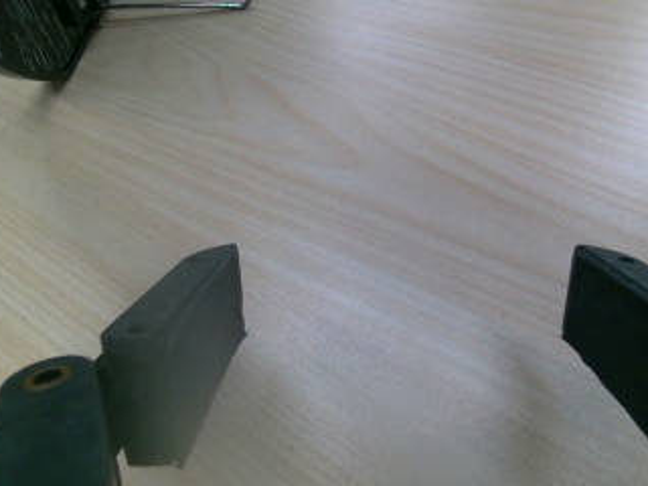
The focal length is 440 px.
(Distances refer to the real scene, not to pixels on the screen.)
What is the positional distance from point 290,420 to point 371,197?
74 millimetres

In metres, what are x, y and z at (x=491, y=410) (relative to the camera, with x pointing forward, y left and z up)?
(0.108, -0.042, -0.043)

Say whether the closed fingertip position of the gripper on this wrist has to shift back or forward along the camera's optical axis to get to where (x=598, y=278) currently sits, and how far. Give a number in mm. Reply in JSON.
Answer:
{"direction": "back", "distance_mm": 30}

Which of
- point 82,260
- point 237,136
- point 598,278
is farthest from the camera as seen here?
point 237,136

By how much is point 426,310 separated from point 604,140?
0.318 ft

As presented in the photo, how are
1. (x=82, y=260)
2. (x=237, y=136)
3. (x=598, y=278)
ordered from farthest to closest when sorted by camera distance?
1. (x=237, y=136)
2. (x=82, y=260)
3. (x=598, y=278)

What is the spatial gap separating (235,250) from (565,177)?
115 mm

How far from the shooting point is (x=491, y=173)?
0.488 ft

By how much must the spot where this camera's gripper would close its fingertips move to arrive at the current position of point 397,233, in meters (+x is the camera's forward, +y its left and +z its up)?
(0.028, -0.004, 0.009)

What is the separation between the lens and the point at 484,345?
11.7 centimetres

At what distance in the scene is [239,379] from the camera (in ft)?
0.391

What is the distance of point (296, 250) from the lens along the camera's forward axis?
0.139m

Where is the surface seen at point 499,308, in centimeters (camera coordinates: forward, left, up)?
(12.2, -5.0, -1.9)

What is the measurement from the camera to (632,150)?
14.8cm

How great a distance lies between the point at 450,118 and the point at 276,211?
0.076 m

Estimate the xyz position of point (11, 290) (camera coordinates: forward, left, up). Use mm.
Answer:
(141, 93, -14)

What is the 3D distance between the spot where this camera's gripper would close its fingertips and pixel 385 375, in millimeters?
29

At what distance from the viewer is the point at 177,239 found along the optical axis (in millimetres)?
145

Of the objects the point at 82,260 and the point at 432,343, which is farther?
the point at 82,260

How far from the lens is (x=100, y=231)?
0.491 ft

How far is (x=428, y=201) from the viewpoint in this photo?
0.474 feet

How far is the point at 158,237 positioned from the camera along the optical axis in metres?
0.146

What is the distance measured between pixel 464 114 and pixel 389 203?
2.05 inches

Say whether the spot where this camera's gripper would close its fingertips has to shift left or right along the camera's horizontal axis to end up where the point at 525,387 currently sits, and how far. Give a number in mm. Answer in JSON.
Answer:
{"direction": "right", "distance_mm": 33}

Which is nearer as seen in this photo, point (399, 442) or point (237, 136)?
point (399, 442)

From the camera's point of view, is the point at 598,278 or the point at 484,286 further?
the point at 484,286

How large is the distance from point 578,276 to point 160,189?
0.433 ft
